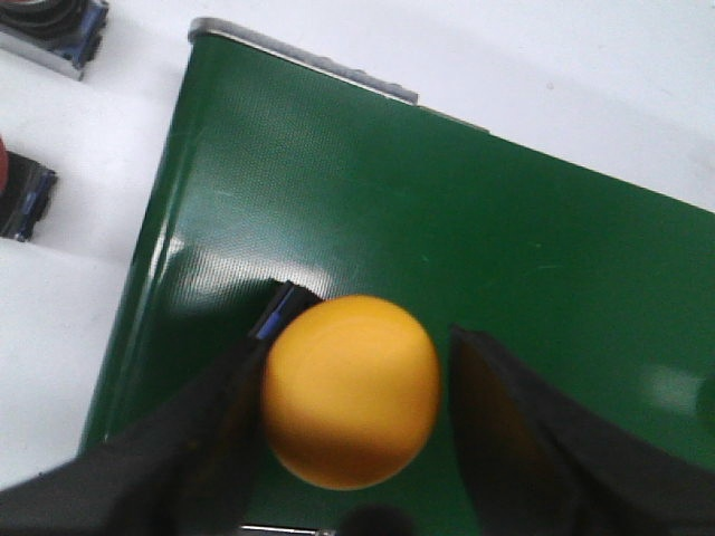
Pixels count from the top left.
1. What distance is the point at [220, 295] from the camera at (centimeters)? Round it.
18 cm.
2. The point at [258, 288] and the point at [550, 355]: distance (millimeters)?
117 mm.
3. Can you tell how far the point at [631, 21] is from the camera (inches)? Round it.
13 in.
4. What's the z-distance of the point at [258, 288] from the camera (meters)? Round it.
0.18 m.
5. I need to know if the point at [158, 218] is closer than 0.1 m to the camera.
No.
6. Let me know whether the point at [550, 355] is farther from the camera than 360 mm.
No.
